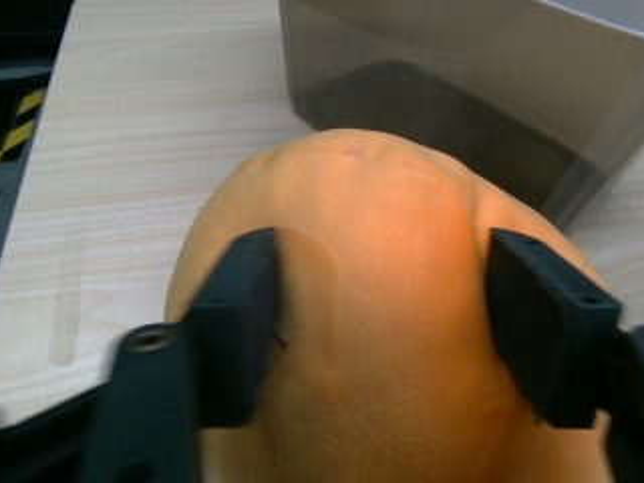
| depth at the beanbag at (x=373, y=302) | 0.085 m. |
| pixel (x=206, y=69)–the beanbag at (x=373, y=302) distance | 0.299 m. |
| closer to camera (pixel (x=564, y=176) vs pixel (x=206, y=69)) | Pixel (x=564, y=176). |
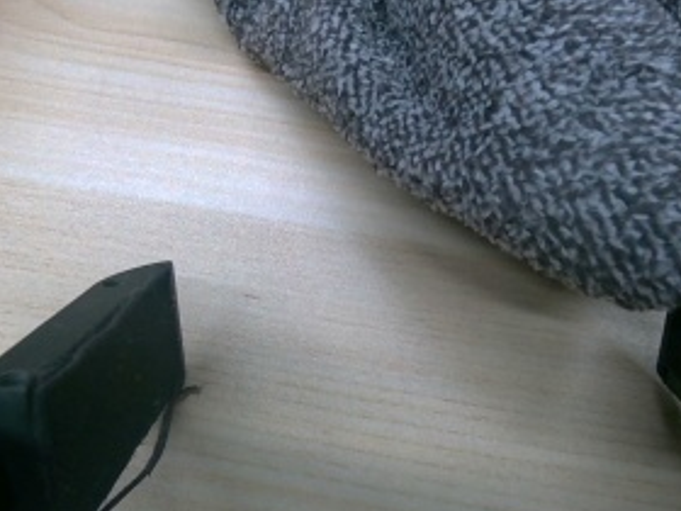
| depth at the grey towel at (x=516, y=91) | 0.078 m. |
| pixel (x=246, y=290)–the grey towel at (x=516, y=91) distance | 0.063 m. |
| closer to camera (pixel (x=8, y=300) vs pixel (x=497, y=181)) | Pixel (x=497, y=181). |
